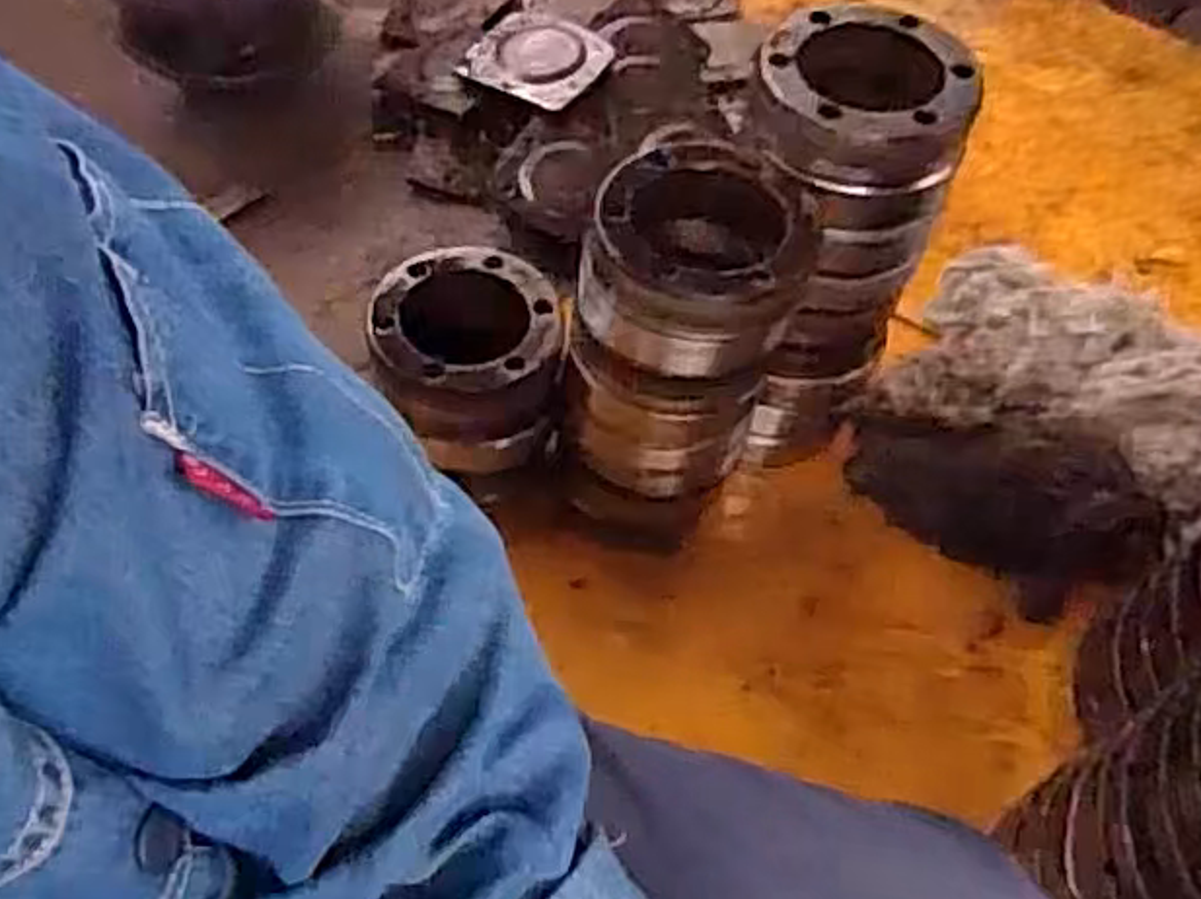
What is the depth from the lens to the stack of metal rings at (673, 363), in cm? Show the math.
Opposite edges: (738, 146), (588, 524)
Real size across the view ≈ 32.7 cm
Size in the image = sqrt((738 - 588)^2 + (524 - 146)^2) = 407 px
Focal length ≈ 1150 px
Distance from the camera = focal length * real size / size in the image = 1150 * 32.7 / 407 = 92.4 cm
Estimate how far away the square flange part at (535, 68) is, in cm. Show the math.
Opposite edges: (478, 37), (597, 81)
Real size across the view ≈ 14.4 cm
Size in the image = sqrt((597 - 478)^2 + (81 - 37)^2) = 127 px
Distance from the camera = focal length * real size / size in the image = 1150 * 14.4 / 127 = 130.4 cm
